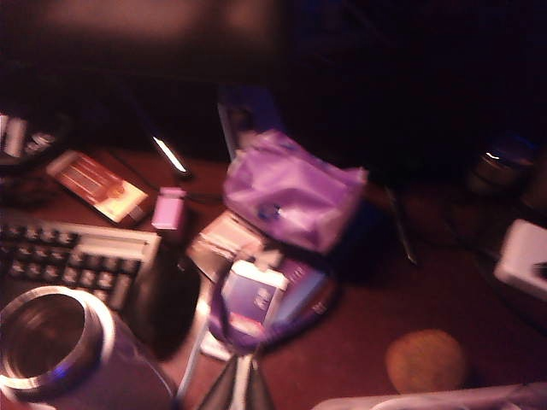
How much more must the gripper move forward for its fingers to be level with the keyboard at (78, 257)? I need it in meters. 0.276
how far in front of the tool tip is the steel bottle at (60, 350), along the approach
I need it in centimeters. 8.8
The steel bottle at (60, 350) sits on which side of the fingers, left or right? left
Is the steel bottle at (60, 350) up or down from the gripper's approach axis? down
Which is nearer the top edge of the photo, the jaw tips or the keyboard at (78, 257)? the keyboard at (78, 257)
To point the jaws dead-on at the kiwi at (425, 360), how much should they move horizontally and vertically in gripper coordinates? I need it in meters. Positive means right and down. [0.135, 0.207]
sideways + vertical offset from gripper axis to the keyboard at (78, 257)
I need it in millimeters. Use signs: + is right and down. [-213, 175]
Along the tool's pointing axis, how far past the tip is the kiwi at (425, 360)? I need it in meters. 0.173
